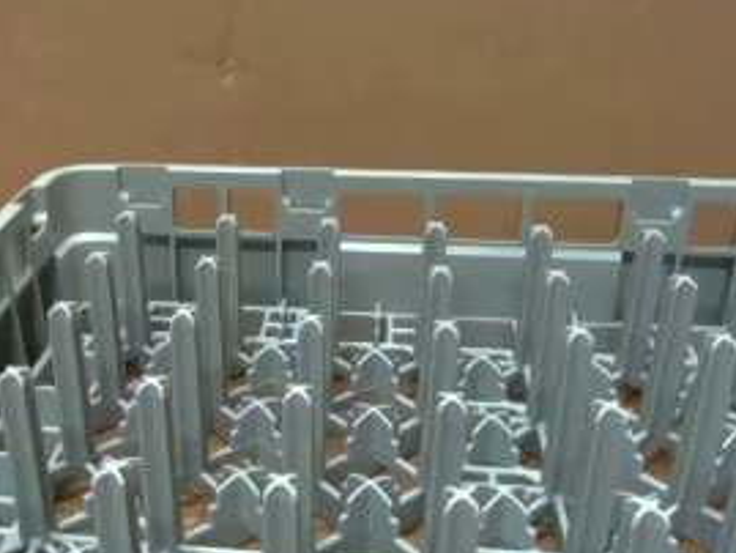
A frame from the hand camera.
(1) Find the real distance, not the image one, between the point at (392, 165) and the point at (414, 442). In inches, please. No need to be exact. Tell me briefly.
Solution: Roughly 9 in in a straight line.
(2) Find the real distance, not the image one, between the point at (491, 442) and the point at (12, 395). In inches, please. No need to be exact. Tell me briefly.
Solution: Roughly 8 in in a straight line.
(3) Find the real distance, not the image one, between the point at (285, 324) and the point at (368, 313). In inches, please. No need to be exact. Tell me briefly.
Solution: Roughly 2 in in a straight line.
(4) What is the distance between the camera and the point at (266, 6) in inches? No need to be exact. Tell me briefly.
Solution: Looks like 22 in.
